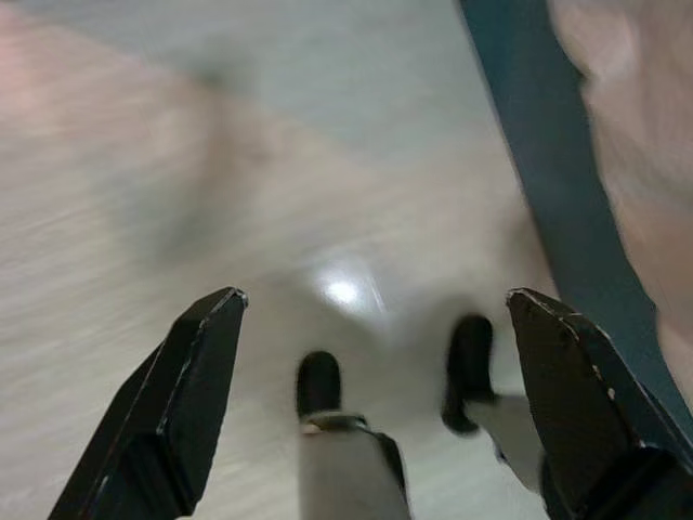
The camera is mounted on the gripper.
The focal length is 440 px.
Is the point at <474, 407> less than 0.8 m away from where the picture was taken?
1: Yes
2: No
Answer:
1
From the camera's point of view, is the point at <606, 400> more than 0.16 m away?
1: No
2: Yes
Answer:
1
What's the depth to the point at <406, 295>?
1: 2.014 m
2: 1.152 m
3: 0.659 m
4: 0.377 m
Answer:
3
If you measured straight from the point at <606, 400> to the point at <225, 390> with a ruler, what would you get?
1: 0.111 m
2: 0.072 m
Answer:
2
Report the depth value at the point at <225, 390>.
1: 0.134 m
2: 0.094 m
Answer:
2
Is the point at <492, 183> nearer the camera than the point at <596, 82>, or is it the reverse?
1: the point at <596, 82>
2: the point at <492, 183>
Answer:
1
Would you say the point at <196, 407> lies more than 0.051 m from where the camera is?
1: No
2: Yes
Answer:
2
